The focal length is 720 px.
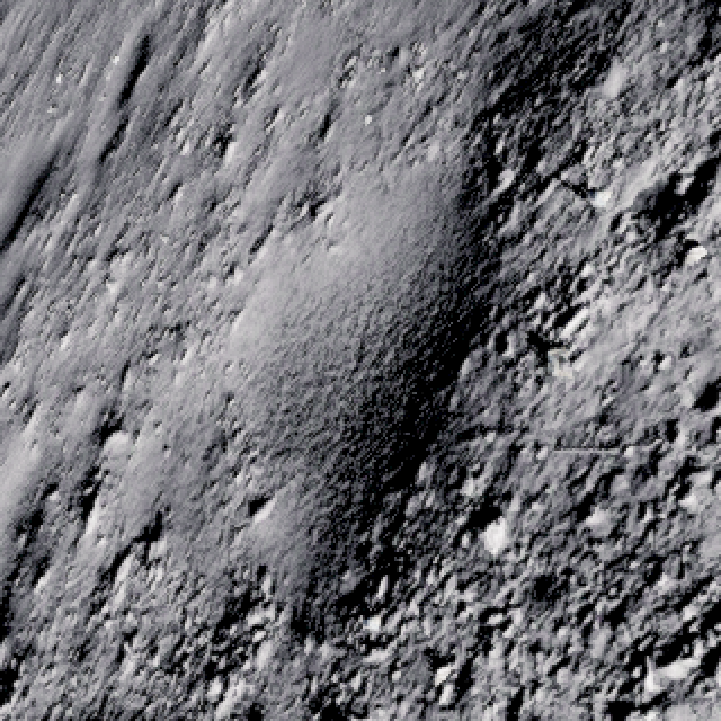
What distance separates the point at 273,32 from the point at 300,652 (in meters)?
2.12

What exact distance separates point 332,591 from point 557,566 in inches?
21.8

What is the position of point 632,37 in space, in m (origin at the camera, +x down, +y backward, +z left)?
(-0.62, -1.33, -0.52)

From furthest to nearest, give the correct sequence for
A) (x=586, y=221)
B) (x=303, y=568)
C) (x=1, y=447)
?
(x=1, y=447), (x=303, y=568), (x=586, y=221)

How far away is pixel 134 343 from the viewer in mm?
2681

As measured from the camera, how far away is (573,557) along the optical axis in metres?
1.10

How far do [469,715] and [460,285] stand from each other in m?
0.80

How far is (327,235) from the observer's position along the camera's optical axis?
1.93m

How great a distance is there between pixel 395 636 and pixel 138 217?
89.5 inches

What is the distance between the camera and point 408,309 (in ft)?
5.17

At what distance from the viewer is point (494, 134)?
1544mm

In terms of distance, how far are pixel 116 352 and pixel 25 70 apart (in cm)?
464

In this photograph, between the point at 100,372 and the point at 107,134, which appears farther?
the point at 107,134

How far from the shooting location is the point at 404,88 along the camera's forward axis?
1.87 m

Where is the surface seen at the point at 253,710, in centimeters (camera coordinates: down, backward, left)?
(76, -159, 22)

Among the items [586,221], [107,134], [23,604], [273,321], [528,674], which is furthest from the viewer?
[107,134]

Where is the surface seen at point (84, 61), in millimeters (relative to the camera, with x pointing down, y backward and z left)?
(-1897, -4782, 1720)

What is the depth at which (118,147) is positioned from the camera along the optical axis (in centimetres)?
362

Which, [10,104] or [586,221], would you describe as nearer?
[586,221]

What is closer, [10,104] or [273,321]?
[273,321]

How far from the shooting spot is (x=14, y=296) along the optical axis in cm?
416

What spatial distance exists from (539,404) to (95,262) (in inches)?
102

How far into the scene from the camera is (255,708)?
1.58 meters
